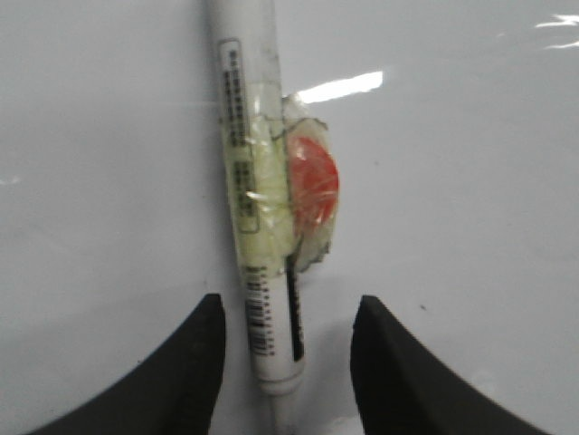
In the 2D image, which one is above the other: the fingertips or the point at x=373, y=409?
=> the fingertips
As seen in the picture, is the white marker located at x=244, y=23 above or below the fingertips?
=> above
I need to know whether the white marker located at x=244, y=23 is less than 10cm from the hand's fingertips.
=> yes
